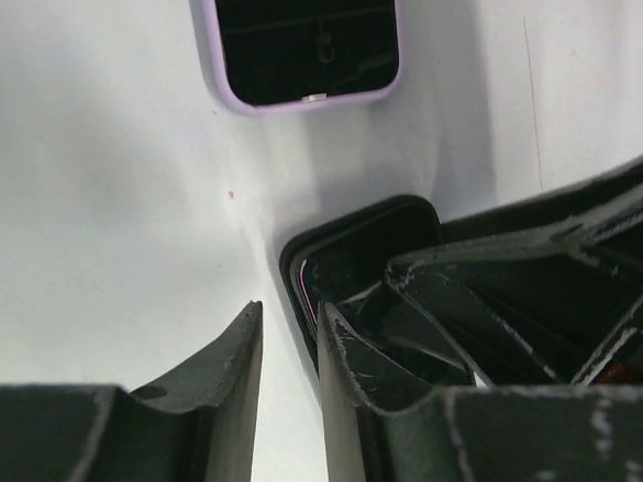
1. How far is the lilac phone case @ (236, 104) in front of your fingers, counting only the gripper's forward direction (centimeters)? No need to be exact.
6 centimeters
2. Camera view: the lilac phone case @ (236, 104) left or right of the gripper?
left
